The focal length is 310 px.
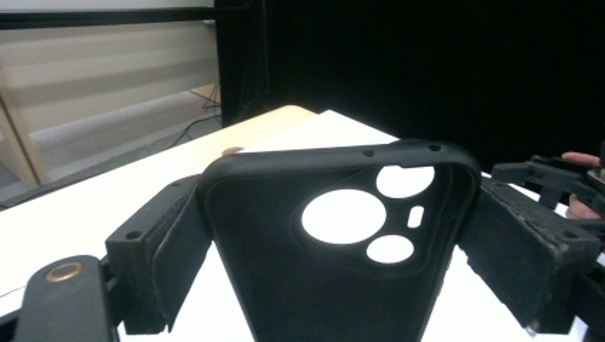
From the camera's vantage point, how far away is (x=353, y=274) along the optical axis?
0.102 metres

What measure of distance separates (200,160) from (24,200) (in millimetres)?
1222

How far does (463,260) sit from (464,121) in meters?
0.700

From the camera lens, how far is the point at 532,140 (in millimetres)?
824

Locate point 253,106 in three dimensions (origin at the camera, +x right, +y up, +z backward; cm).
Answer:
(-25.3, 33.6, -161.9)

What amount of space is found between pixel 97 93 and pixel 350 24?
1.133 m

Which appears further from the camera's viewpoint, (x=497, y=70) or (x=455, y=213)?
(x=497, y=70)

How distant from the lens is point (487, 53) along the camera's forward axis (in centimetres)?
83.7

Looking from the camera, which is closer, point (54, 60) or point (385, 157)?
point (385, 157)

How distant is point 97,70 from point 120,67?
9.8 cm

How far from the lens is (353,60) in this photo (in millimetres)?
1159

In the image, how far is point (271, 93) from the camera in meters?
1.587

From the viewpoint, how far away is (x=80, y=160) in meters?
1.488

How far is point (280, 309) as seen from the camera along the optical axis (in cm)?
11.1

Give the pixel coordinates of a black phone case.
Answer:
(336, 241)

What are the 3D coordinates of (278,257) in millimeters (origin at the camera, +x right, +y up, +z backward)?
(-7, -27, -96)

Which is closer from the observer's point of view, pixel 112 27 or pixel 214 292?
pixel 214 292

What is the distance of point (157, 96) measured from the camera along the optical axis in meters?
1.612
